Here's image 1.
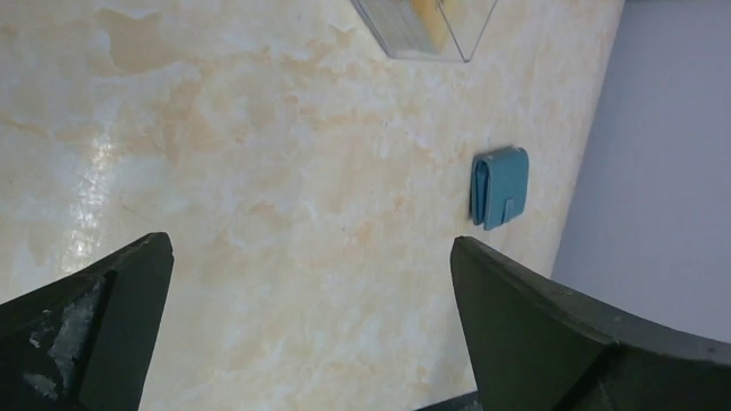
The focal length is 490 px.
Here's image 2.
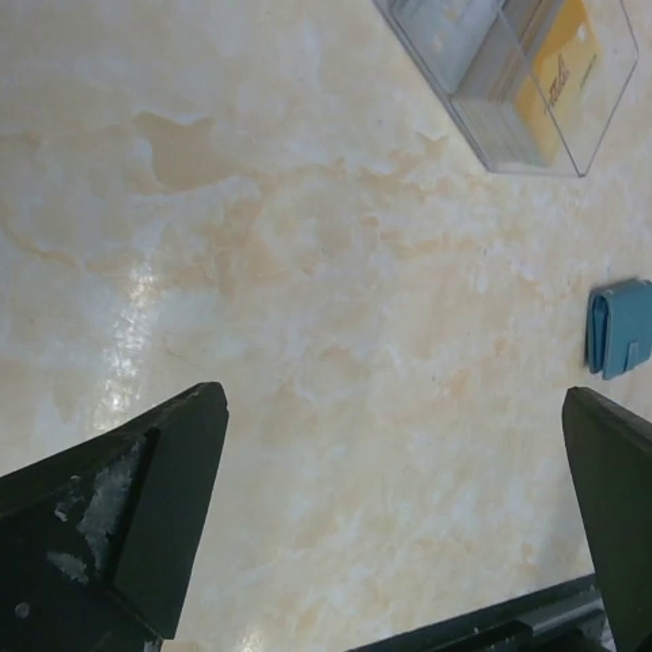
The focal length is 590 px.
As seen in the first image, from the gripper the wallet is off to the right.
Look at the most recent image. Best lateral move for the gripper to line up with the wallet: right.
